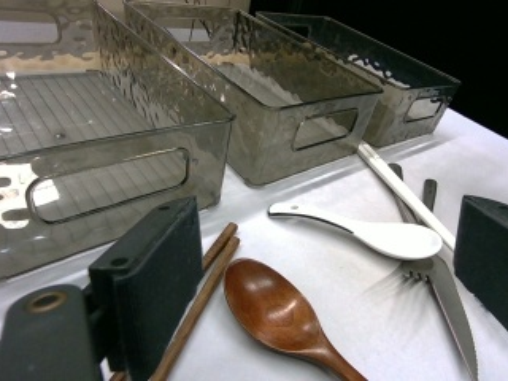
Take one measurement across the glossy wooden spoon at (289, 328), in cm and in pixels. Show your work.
True size ≈ 3.3 cm
Endpoints: (270, 348), (312, 306)
Apparent size = √((312 - 270)² + (348 - 306)²) = 59 px
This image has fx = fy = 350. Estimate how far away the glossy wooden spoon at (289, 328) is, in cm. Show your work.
Depth = focal length · true size / apparent size = 350 · 3.3 / 59 = 19.6 cm
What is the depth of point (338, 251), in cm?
26.4
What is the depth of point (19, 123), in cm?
28.6
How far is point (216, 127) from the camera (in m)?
0.218
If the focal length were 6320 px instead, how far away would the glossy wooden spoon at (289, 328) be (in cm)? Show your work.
Depth = focal length · true size / apparent size = 6320 · 3.3 / 59 = 353.5 cm
